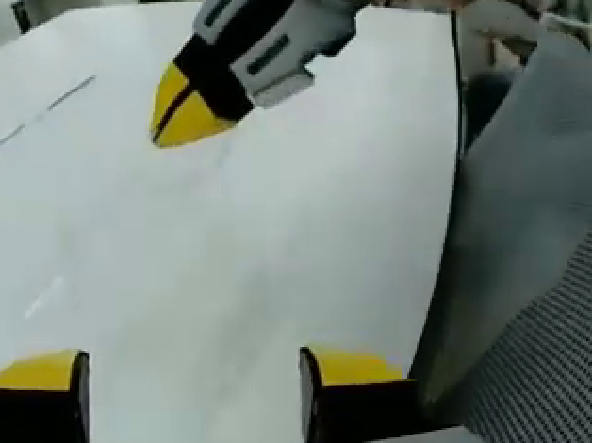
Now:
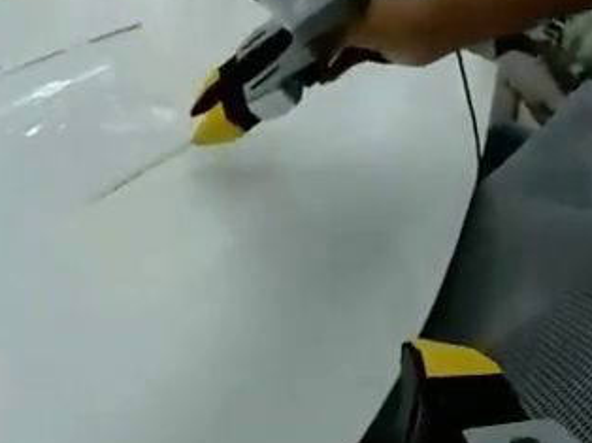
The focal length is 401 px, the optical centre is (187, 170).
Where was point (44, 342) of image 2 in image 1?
hidden
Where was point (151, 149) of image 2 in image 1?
[130, 209]
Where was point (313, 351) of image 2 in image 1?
hidden
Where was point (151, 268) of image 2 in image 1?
[151, 333]
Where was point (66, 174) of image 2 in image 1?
[55, 254]
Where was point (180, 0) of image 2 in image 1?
[131, 36]
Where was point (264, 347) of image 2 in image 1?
[271, 387]
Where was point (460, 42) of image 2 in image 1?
moved
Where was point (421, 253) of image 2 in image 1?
[413, 251]
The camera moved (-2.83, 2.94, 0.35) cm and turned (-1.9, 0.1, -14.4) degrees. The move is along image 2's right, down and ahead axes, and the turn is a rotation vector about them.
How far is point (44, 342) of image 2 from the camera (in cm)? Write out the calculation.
Same point in image 1: hidden, so can't triangulate
Estimated depth ≈ 21.8 cm
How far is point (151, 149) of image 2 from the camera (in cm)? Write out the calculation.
Same point in image 1: (130, 209)
Lens distortion: small
Corrected for the turn = (130, 209) rotated by (1.9, -0.1, 14.4) degrees = (123, 180)
Shift in y = 180 − 149 = 31 px
Pixels from centre = 180 − 170 = 10 px
Depth = (focal length × move down − pixels from centre × move ahead) / shift = (401 × 2.94 − 10 × 0.35) / 31 = (1178.94 − 3.5) / 31 = 1175.44 / 31 = 37.9 cm
